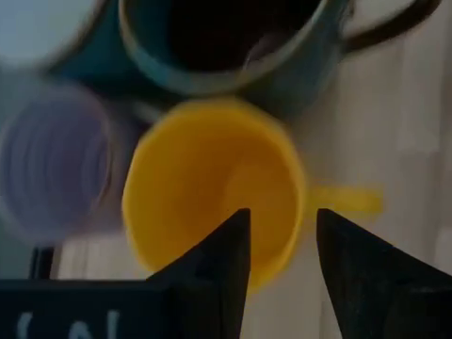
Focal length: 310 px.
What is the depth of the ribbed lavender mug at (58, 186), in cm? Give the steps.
Actual span ≈ 8.0 cm
Opposite edges: (46, 244), (80, 88)
Span in pixels = √((80 − 46)² + (244 − 88)²) = 160 px
Distance = focal length × actual span ÷ span in pixels = 310 × 8.0 ÷ 160 = 15.5 cm
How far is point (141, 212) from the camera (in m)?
0.142
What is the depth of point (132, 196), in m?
0.138
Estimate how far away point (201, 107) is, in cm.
12.9
